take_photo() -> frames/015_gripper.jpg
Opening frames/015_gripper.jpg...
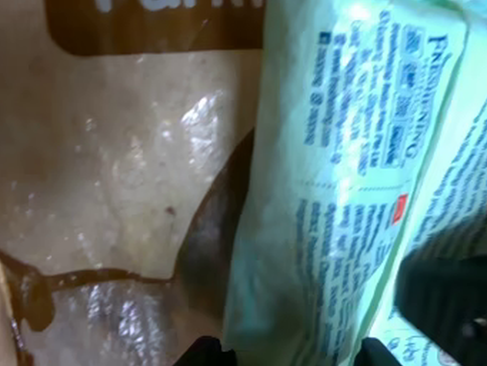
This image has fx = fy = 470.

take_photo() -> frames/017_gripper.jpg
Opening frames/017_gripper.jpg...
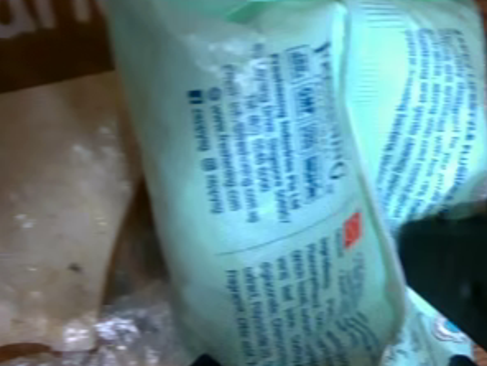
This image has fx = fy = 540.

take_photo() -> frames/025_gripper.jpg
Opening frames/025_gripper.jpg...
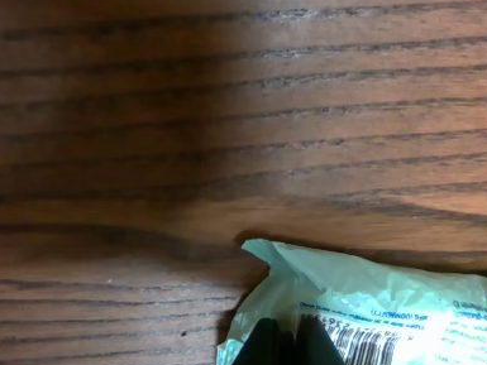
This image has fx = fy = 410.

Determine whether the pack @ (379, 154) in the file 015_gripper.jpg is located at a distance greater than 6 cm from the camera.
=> Yes.
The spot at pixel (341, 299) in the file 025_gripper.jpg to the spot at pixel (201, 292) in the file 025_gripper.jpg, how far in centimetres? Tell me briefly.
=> Looks like 3.5 cm.
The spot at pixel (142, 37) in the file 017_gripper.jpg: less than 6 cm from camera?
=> No.
